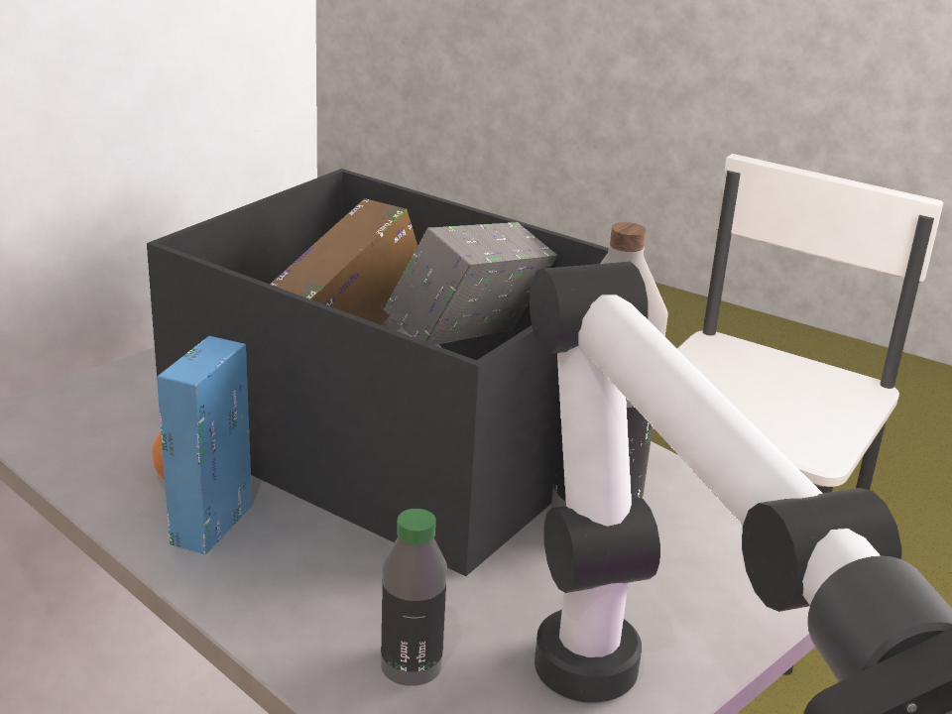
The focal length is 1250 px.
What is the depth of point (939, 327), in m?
3.572
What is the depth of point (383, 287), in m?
1.315
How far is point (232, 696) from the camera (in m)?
1.948
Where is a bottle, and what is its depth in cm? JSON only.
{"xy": [414, 602], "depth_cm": 97.8}
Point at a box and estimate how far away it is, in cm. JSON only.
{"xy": [205, 442], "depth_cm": 111.1}
